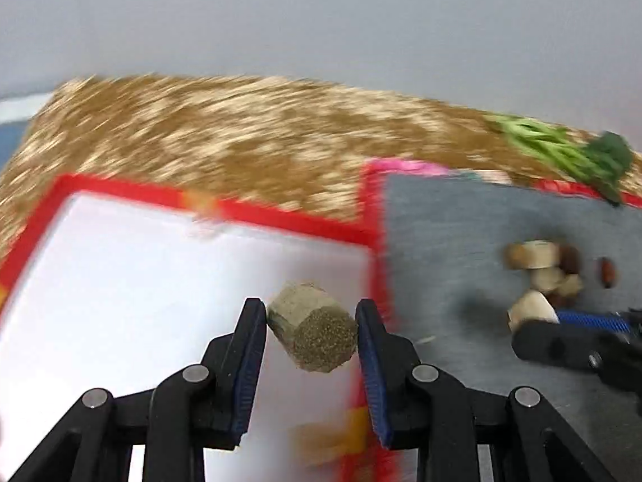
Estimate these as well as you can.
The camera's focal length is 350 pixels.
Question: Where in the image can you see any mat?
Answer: column 483, row 232

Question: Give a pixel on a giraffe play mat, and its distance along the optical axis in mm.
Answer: I can't see the giraffe play mat here.

